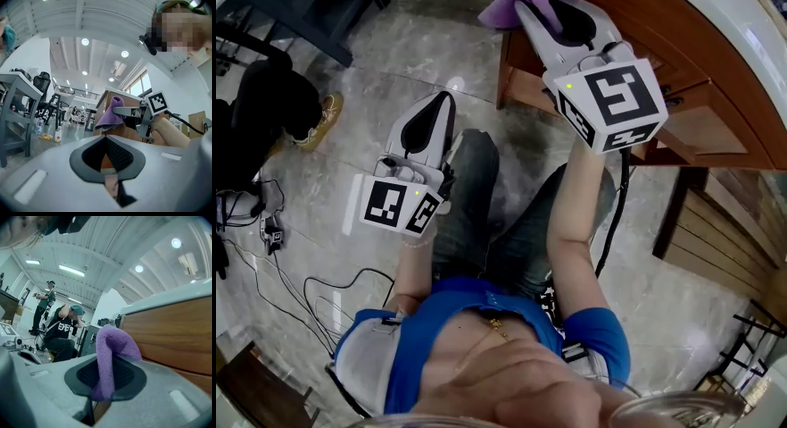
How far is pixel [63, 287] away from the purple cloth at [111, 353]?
about 18.0 ft
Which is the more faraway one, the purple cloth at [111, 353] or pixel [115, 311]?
pixel [115, 311]
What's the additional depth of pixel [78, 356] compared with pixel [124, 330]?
about 4.1 ft
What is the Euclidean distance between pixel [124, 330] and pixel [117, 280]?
about 8.4 ft
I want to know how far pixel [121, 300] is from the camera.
about 14.2 ft
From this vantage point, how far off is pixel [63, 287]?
about 12.4 ft
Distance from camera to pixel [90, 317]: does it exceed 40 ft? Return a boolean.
false
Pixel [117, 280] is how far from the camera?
about 6.8 ft
